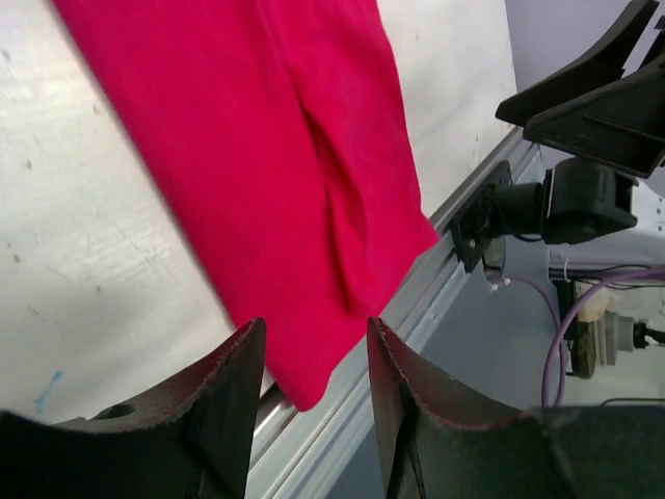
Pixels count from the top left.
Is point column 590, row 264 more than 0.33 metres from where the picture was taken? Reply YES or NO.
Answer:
YES
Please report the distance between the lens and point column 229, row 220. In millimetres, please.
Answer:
Somewhere near 217 millimetres.
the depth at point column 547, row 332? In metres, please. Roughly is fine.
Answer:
Estimated at 0.78 metres.
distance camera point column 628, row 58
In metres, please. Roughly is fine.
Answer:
Roughly 0.29 metres from the viewpoint.
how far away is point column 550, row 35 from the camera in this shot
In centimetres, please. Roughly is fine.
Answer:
That's 63 centimetres.
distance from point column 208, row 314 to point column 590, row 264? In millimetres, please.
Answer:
Straight line: 756 millimetres.
